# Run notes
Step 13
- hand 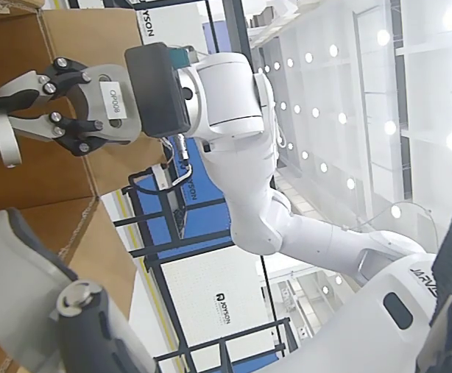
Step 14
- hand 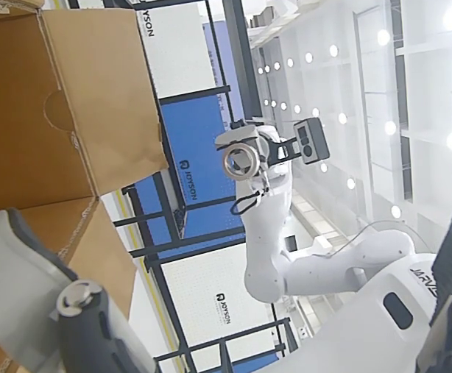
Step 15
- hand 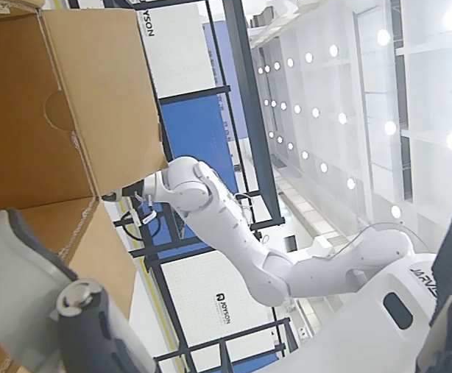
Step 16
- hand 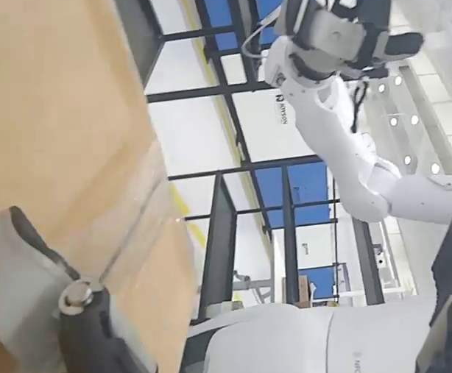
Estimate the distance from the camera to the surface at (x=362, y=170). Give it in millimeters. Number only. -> 536
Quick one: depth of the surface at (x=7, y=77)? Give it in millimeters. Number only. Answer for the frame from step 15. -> 433
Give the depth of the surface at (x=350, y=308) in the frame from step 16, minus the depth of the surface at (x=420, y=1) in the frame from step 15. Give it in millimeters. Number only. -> -3409
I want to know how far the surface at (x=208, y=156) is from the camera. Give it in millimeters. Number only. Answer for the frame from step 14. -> 3309
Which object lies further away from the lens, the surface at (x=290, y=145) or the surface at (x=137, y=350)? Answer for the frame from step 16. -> surface at (x=290, y=145)
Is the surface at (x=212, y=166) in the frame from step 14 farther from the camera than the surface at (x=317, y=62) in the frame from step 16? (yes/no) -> yes
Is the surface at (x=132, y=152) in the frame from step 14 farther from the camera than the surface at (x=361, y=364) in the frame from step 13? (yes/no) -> yes
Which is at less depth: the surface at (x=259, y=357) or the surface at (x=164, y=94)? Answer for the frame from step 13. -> surface at (x=164, y=94)
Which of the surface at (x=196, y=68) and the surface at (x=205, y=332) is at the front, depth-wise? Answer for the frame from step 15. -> surface at (x=196, y=68)
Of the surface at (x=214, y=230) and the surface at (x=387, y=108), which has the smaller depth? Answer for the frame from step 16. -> surface at (x=214, y=230)
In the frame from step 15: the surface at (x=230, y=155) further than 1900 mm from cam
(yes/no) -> yes
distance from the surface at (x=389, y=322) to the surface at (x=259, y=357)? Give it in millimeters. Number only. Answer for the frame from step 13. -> 3735
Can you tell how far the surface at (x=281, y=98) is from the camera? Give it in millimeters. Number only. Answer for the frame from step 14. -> 7253
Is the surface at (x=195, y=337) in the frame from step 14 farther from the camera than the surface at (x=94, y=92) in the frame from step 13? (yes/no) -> yes
